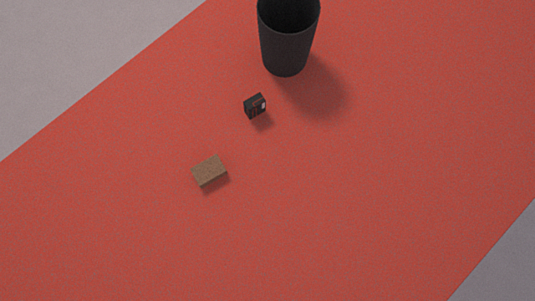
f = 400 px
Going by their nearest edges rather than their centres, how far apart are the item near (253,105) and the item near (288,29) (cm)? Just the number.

6

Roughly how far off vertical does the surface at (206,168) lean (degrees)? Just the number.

90

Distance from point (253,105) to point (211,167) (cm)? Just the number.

14

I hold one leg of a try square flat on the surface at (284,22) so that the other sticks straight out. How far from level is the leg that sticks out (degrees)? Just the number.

3

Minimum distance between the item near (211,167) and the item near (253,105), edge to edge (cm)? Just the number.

9

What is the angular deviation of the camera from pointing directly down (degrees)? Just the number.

17

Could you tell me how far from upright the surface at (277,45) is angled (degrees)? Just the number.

2

